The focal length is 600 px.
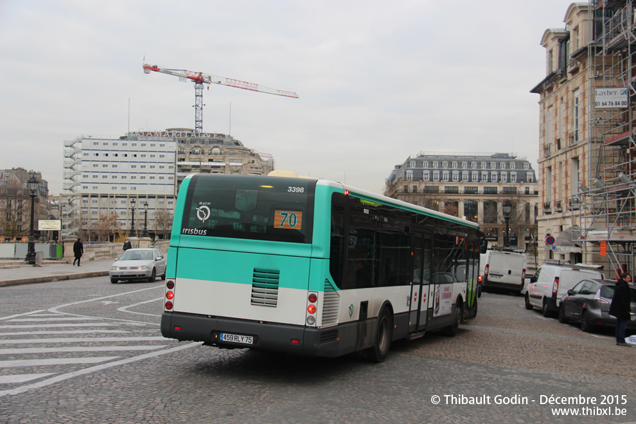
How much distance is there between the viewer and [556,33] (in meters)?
40.5

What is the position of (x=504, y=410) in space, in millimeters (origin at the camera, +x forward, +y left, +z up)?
(6781, -2125, -2264)

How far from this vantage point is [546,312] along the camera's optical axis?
65.2 ft

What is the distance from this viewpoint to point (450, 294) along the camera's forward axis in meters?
13.4

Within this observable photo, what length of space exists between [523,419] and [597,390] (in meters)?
2.26

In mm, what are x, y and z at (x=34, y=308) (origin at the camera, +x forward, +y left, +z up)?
(15562, 7412, -2527)

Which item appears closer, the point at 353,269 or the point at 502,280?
the point at 353,269

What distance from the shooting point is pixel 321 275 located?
7477mm

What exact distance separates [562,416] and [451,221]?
24.0 feet

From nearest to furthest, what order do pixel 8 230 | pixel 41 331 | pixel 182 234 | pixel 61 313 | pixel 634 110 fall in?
1. pixel 182 234
2. pixel 41 331
3. pixel 61 313
4. pixel 634 110
5. pixel 8 230

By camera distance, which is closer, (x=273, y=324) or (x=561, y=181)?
(x=273, y=324)

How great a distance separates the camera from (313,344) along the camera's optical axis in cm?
731

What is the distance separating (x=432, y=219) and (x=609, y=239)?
1573 centimetres

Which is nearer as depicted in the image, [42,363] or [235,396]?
[235,396]

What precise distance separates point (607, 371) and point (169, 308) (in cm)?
703

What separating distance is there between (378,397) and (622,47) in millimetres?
27940

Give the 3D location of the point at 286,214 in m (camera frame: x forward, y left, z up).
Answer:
(7.75, 0.41, -0.04)

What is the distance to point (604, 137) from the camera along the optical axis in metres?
31.5

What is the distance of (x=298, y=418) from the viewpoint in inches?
235

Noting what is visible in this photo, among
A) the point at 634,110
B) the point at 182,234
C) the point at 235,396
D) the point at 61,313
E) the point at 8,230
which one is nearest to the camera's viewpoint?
the point at 235,396

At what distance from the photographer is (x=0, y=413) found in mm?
5816

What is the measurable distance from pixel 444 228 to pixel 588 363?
399cm

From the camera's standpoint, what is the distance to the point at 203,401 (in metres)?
6.51
